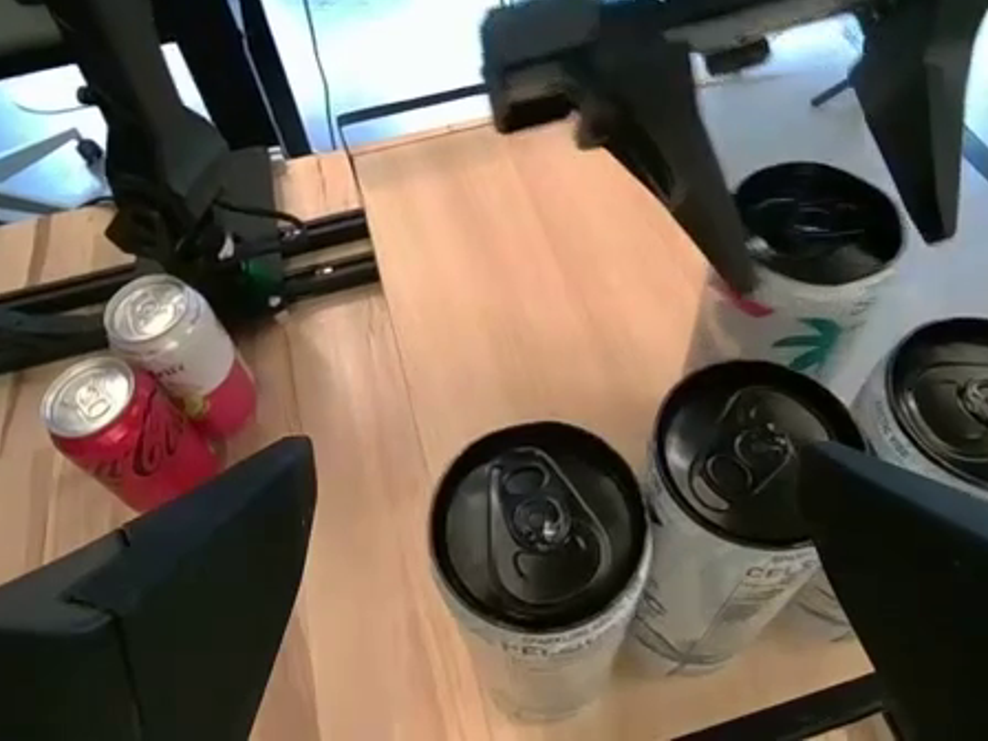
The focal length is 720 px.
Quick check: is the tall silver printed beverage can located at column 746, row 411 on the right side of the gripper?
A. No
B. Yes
B. Yes

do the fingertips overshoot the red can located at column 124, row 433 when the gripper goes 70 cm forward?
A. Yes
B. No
A. Yes

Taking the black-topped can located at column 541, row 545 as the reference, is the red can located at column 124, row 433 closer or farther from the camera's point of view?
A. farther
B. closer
A. farther

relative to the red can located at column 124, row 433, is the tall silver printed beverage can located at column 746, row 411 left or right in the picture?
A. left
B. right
B. right

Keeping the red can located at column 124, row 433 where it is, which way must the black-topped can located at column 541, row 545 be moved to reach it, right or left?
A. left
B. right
A. left

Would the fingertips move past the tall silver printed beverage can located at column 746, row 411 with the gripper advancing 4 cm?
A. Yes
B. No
B. No

